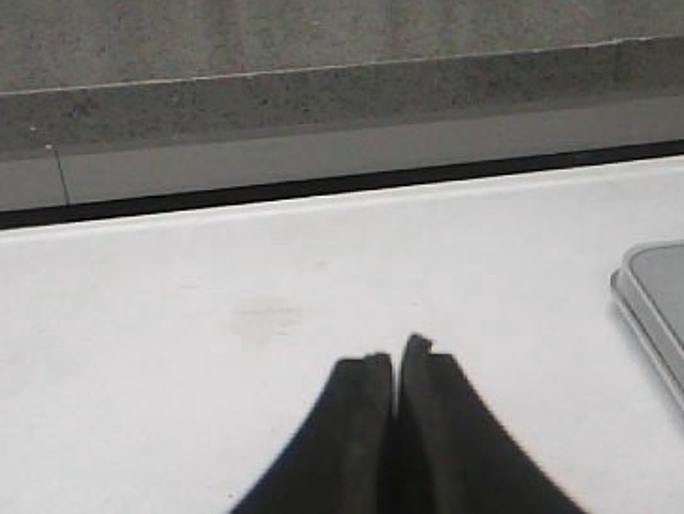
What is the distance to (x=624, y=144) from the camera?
66.2cm

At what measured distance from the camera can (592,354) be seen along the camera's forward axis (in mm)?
489

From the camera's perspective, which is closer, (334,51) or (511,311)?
(511,311)

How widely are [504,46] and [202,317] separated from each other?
26.3cm

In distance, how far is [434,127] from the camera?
62.7cm

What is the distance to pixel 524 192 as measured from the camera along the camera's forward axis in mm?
629

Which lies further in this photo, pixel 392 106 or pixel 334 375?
pixel 392 106

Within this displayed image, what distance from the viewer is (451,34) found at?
0.620 meters

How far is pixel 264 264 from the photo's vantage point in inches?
22.60

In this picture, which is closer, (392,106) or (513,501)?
(513,501)

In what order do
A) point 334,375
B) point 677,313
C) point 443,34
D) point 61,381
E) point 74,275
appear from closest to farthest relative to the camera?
point 334,375 → point 677,313 → point 61,381 → point 74,275 → point 443,34

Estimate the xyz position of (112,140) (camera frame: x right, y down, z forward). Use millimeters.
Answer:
(-146, -75, 595)

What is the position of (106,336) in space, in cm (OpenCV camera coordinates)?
(-13.0, 4.3, 52.3)

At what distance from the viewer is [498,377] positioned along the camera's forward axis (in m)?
0.478

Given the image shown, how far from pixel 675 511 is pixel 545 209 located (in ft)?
0.824

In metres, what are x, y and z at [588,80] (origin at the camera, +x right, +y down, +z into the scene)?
(0.166, -0.119, 0.609)

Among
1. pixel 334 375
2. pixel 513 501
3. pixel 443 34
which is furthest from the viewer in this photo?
pixel 443 34

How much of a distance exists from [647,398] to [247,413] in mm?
199

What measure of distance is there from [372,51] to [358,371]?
0.503 metres

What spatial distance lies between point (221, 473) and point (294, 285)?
147 mm

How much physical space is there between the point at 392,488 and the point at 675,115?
1.991ft

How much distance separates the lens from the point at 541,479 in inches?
3.47

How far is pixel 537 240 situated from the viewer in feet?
1.905
